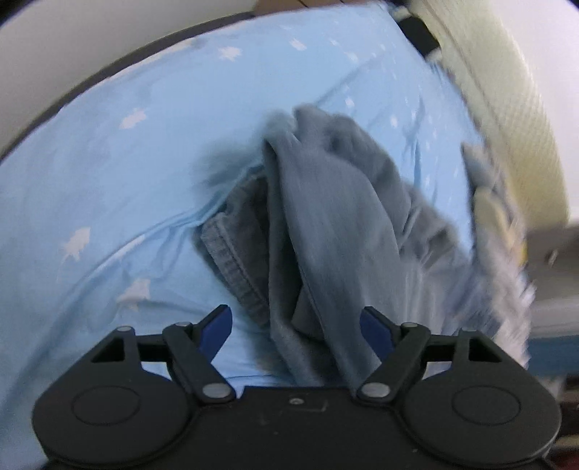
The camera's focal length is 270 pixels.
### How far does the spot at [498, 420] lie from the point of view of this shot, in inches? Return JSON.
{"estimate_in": 1.5}

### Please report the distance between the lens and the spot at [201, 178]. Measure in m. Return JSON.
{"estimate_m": 0.240}

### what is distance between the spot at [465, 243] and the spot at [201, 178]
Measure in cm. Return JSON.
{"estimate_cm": 68.7}

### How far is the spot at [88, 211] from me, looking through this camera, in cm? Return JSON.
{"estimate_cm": 17.2}

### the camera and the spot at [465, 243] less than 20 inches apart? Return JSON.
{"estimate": false}

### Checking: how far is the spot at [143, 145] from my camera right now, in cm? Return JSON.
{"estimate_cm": 20.7}

